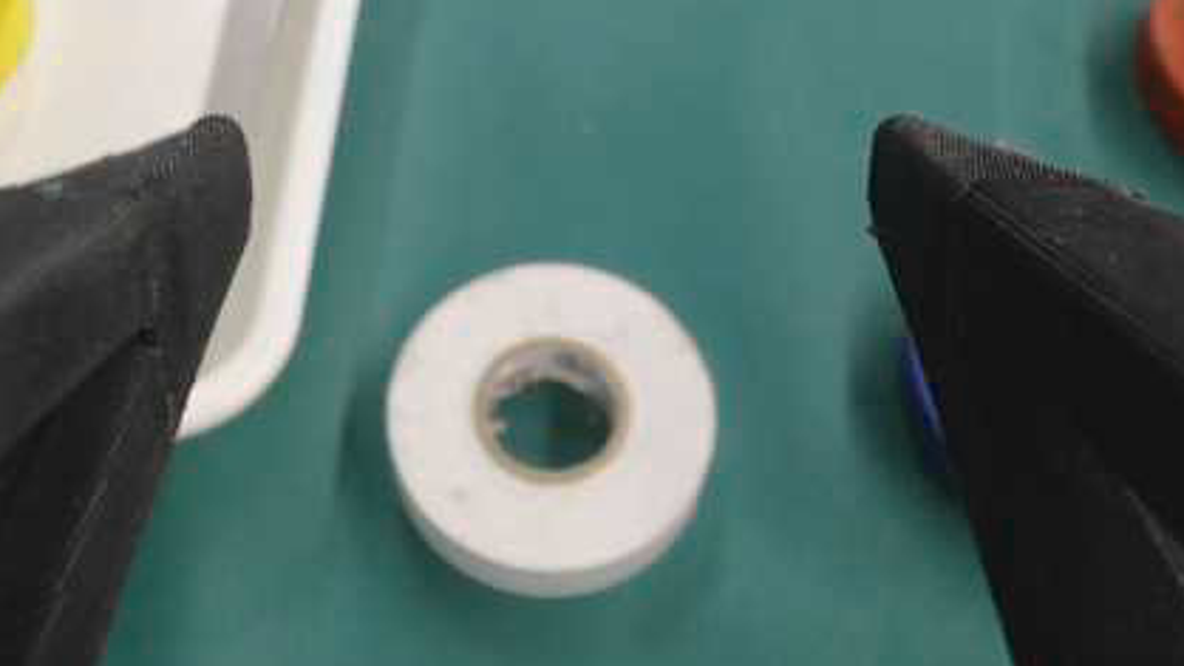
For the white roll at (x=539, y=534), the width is 7.5 cm.
